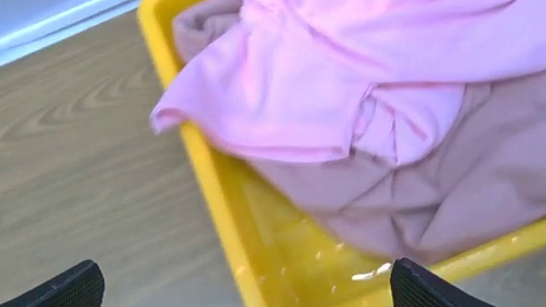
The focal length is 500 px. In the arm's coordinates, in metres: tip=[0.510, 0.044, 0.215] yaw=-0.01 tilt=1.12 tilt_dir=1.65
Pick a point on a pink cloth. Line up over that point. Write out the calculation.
Pink cloth: at (382, 4)
Spot straight below the gripper: (308, 303)
Gap right in the picture: about 0.060 m
Gap up in the picture: about 0.187 m
Picture right, in the arm's axes = (cos(yaw), sin(yaw)) = (cos(-0.01), sin(-0.01)) = (1.000, -0.010)
Picture up, in the arm's axes = (-sin(yaw), cos(yaw)) = (0.010, 1.000)
Move = gap right * picture right + gap up * picture up = 0.060 * (1.000, -0.010) + 0.187 * (0.010, 1.000) = (0.062, 0.186) m
Target = tip + move = (0.510, 0.044) + (0.062, 0.186) = (0.572, 0.230) m
Length of the move = sqrt(0.062^2 + 0.186^2) = 0.196 m
Lined up already (within 0.02 m)? 0.196 >= 0.02, so no
